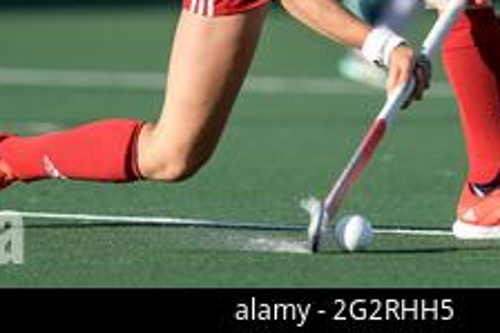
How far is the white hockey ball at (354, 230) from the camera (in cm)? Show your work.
Endpoints: (334, 232), (373, 232)
Real size ≈ 10.1 cm
Size in the image = 373 − 334 = 39 px
Focal length ≈ 2430 px
Distance = focal length × real size / size in the image = 2430 × 10.1 / 39 = 629.3 cm
